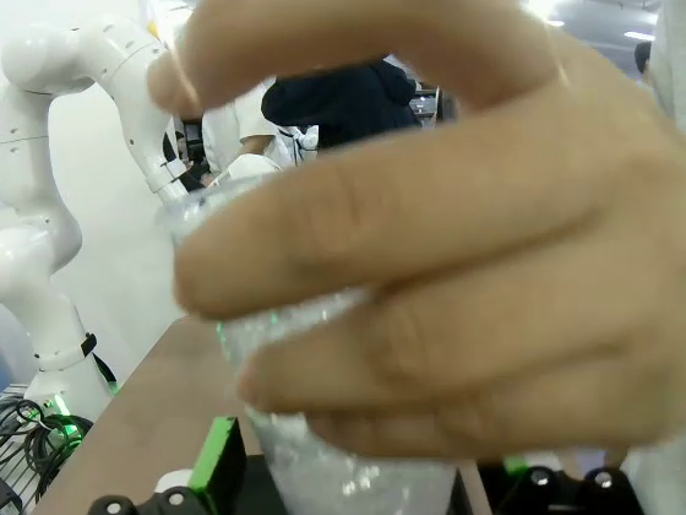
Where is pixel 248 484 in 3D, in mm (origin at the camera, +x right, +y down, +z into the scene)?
(-97, 234, 404)

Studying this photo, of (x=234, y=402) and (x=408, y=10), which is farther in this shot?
(x=234, y=402)

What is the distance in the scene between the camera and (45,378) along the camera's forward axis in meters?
0.628

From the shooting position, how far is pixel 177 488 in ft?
0.351

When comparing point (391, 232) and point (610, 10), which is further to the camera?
point (610, 10)

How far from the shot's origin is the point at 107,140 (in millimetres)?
1478

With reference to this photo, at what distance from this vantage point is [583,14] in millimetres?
4065

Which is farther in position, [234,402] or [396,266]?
[234,402]

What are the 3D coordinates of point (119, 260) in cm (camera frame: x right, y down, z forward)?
(-88.8, 0.5, 159.6)

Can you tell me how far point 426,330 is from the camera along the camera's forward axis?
68 millimetres

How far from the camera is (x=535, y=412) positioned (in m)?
0.067

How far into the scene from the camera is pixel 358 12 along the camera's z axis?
6.7 cm

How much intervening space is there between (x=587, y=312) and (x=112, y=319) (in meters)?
1.913

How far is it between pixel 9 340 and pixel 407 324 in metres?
2.430

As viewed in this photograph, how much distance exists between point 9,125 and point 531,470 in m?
0.739

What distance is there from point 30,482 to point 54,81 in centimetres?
62.8

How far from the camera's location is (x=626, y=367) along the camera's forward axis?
0.215 feet

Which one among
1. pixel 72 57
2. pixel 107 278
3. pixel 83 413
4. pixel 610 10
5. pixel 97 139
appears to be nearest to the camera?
pixel 72 57

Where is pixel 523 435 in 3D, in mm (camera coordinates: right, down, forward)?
(32, 31, 68)

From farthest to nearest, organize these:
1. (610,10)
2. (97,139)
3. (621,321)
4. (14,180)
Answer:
(610,10) > (97,139) > (14,180) > (621,321)

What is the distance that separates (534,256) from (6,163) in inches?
28.78

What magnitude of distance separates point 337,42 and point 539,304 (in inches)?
2.17

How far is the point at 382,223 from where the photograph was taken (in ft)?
0.218
